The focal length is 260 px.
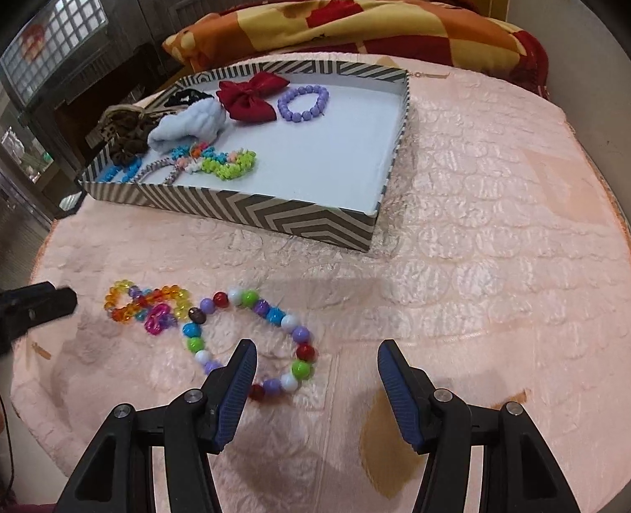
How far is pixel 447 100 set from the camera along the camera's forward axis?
9.61 inches

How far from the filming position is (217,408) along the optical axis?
0.07 m

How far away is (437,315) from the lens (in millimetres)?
129

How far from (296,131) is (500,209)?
187 millimetres

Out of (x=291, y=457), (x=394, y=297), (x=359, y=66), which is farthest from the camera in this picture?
(x=359, y=66)

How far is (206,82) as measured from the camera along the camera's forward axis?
292 mm

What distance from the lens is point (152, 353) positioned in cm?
13.1

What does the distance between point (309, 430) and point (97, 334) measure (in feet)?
0.57

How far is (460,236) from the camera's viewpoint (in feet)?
0.50

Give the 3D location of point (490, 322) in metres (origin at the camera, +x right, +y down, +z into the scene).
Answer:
(0.103, 0.036, 0.123)

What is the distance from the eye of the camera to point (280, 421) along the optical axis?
10.9 cm

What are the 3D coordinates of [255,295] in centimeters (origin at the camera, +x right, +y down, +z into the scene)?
(-3.4, 2.1, 14.0)

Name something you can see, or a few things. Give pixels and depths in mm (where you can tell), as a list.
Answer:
- zigzag-striped tray (269, 218): 148 mm
- red bow (250, 97): 235 mm
- lilac bead bracelet (303, 103)
- round-bead bracelet (301, 334)
- clear-bead bracelet (144, 305)
- pale pink quilted cloth (457, 243): 150 mm

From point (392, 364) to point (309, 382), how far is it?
0.152 ft

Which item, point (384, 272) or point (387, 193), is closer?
point (384, 272)

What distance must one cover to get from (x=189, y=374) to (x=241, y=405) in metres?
0.06

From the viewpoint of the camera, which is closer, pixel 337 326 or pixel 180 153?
pixel 337 326

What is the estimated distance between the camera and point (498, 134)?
0.695 feet
